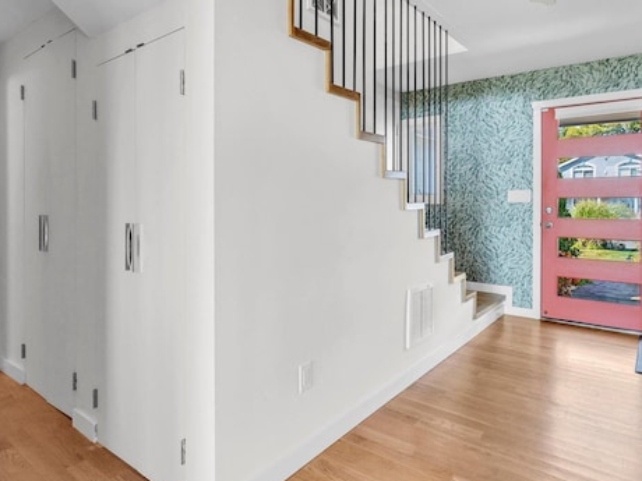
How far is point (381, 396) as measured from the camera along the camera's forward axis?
8.25 feet

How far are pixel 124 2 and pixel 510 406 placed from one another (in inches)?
112

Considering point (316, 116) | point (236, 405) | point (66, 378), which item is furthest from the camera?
point (66, 378)

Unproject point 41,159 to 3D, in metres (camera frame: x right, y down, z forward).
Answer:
(-1.68, -0.49, 2.56)

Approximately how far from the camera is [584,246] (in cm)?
404

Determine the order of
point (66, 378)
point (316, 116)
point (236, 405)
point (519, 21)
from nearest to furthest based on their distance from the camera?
1. point (236, 405)
2. point (316, 116)
3. point (66, 378)
4. point (519, 21)

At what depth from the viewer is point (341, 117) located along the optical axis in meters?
2.10

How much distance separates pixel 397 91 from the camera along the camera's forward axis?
5.02 metres

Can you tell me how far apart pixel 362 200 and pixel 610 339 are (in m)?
2.94

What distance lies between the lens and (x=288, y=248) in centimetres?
184

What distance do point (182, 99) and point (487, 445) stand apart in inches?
82.6

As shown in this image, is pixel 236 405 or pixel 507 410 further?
pixel 507 410

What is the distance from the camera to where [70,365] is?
235 centimetres

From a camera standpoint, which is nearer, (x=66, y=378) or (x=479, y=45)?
(x=66, y=378)

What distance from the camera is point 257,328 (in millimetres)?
1723

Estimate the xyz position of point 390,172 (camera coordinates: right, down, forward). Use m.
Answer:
(0.40, -0.40, 2.44)

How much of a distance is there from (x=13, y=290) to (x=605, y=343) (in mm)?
4578

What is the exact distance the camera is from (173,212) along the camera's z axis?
1677 mm

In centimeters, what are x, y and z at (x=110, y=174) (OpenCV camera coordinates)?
(-97, -31, 197)

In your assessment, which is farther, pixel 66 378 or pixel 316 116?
pixel 66 378

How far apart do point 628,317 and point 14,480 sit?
4565mm

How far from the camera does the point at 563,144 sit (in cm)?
407

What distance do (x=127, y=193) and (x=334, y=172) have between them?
94 centimetres
